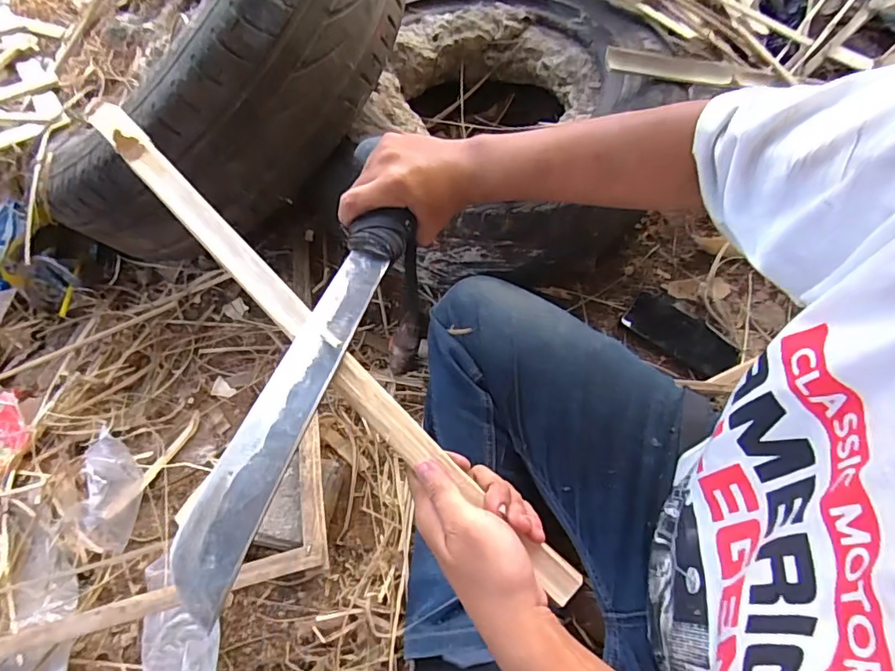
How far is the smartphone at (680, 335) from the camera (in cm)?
73.1
